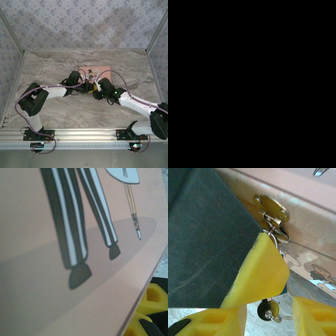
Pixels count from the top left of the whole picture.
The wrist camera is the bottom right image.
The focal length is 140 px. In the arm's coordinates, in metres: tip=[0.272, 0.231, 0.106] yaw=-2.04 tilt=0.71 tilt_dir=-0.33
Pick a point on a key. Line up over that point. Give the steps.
Key: pixel (270, 309)
Where the gripper would land: (269, 303)
Error right in the picture ≈ 0.000 m
Error up in the picture ≈ -0.002 m
Picture right, in the arm's axes = (cos(yaw), sin(yaw)) = (cos(-2.04), sin(-2.04)) = (-0.452, -0.892)
Picture up, in the arm's axes = (-sin(yaw), cos(yaw)) = (0.892, -0.452)
Move = error right × picture right + error up × picture up = 0.000 × (-0.452, -0.892) + (-0.002) × (0.892, -0.452) = (-0.002, 0.001) m
New position = tip + move = (0.272, 0.231) + (-0.002, 0.001) = (0.270, 0.232) m
Length of the move = √((-0.002)² + 0.001²) = 0.002 m
Already lined up (within 0.02 m)? 0.002 < 0.02, so yes
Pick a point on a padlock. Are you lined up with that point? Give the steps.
Padlock: pixel (285, 289)
Where the gripper would land: (269, 303)
Error right in the picture ≈ 0.011 m
Error up in the picture ≈ 0.010 m
Picture right, in the arm's axes = (cos(yaw), sin(yaw)) = (cos(-2.04), sin(-2.04)) = (-0.452, -0.892)
Picture up, in the arm's axes = (-sin(yaw), cos(yaw)) = (0.892, -0.452)
Move = error right × picture right + error up × picture up = 0.011 × (-0.452, -0.892) + 0.010 × (0.892, -0.452) = (0.004, -0.014) m
New position = tip + move = (0.272, 0.231) + (0.004, -0.014) = (0.276, 0.217) m
Length of the move = √(0.004² + (-0.014)²) = 0.015 m
Lined up (within 0.02 m)? 0.015 < 0.02, so yes
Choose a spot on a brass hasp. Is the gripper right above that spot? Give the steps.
Brass hasp: pixel (271, 211)
Where the gripper would land: (269, 303)
Error right in the picture ≈ 0.006 m
Error up in the picture ≈ 0.048 m
Picture right, in the arm's axes = (cos(yaw), sin(yaw)) = (cos(-2.04), sin(-2.04)) = (-0.452, -0.892)
Picture up, in the arm's axes = (-sin(yaw), cos(yaw)) = (0.892, -0.452)
Move = error right × picture right + error up × picture up = 0.006 × (-0.452, -0.892) + 0.048 × (0.892, -0.452) = (0.040, -0.027) m
New position = tip + move = (0.272, 0.231) + (0.040, -0.027) = (0.312, 0.204) m
Length of the move = √(0.040² + (-0.027)²) = 0.048 m
Lined up (within 0.02 m)? 0.048 ≥ 0.02, so no
